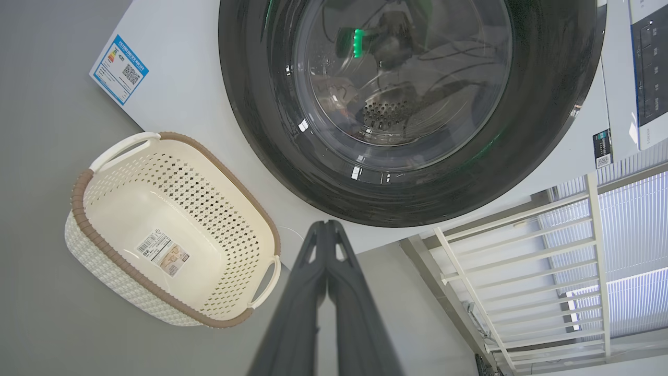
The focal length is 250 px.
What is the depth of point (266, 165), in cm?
40.0
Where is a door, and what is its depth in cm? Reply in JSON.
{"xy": [261, 131], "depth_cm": 37.2}
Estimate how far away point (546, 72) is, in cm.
28.0
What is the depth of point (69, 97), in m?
0.388
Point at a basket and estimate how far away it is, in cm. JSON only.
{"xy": [156, 209], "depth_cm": 43.6}
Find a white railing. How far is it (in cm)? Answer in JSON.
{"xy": [529, 249], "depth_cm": 142.0}
